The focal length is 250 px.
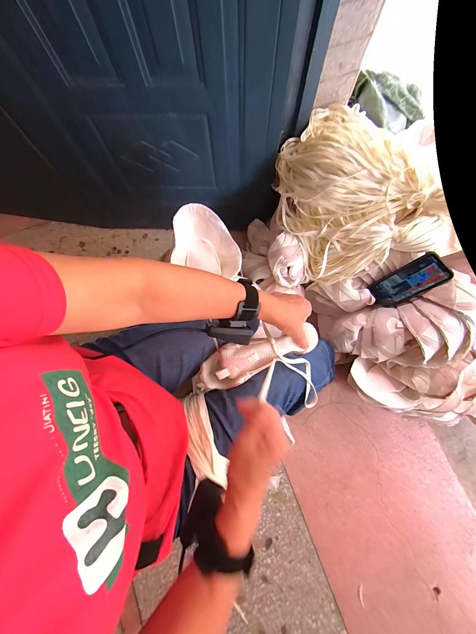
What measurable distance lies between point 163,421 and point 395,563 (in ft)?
2.996

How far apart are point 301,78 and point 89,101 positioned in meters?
0.459

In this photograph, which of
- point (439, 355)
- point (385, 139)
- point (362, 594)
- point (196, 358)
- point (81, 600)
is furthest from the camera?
point (362, 594)

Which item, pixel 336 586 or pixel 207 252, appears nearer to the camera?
pixel 207 252

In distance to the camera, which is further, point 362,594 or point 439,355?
point 362,594

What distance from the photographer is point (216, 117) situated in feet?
1.943

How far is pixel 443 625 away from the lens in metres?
0.711

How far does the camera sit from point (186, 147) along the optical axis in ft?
2.159

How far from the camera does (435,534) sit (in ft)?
2.525

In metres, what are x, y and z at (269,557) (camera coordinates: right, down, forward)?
(0.094, 0.717, 0.751)

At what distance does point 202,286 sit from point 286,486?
78.6 centimetres

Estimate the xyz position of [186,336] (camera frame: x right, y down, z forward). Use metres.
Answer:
(-0.094, 0.035, 0.456)

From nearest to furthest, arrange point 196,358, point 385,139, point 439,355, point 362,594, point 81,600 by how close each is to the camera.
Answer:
point 81,600 < point 196,358 < point 385,139 < point 439,355 < point 362,594

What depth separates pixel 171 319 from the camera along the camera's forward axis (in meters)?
0.308

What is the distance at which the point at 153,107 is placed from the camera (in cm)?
56.0

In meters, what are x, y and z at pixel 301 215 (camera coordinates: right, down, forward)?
(0.168, -0.272, 0.674)

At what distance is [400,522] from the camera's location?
77.7cm

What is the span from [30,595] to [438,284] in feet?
2.524

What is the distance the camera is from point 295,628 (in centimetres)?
71.4

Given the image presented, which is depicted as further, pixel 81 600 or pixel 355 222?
pixel 355 222

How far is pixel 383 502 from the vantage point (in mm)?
786

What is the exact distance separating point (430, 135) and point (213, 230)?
2.013ft

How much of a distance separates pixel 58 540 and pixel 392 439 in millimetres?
951
